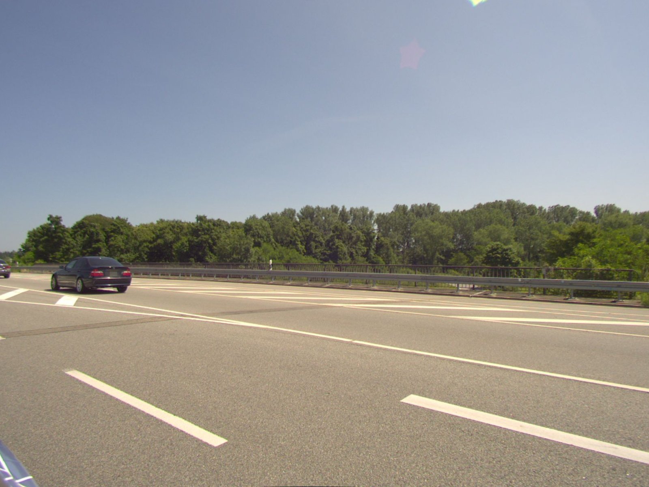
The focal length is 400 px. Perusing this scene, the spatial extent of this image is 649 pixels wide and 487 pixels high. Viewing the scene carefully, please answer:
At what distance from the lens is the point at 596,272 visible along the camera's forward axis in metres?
15.0

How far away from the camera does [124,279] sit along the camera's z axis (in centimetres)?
1406

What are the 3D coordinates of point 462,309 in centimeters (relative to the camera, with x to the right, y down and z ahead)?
(380, 178, 1133)

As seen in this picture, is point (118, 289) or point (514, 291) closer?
point (118, 289)

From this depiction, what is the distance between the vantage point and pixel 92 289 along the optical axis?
46.5 ft

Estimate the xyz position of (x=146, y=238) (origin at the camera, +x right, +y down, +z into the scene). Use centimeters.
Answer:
(-3359, -88, 7528)

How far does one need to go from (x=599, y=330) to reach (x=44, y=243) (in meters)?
72.9

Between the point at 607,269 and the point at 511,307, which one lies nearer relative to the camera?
the point at 511,307

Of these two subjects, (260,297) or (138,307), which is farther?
(260,297)

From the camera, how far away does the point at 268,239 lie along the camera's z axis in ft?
231

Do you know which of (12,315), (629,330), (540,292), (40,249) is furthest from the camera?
(40,249)

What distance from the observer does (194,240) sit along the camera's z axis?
206ft

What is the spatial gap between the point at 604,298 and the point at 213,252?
64.1m

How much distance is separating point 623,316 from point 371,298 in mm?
7394

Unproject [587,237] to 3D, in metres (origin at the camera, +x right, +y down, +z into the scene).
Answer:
(20.85, -0.46, 32.77)

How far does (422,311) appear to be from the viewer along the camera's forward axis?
1095 cm

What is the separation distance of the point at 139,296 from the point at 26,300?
349 centimetres

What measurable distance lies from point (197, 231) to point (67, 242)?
21.1m

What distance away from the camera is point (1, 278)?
90.5 feet

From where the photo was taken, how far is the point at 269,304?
12082mm

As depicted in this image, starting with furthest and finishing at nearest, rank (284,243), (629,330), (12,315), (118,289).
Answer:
(284,243)
(118,289)
(12,315)
(629,330)

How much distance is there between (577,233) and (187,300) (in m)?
31.8

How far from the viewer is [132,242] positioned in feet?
245
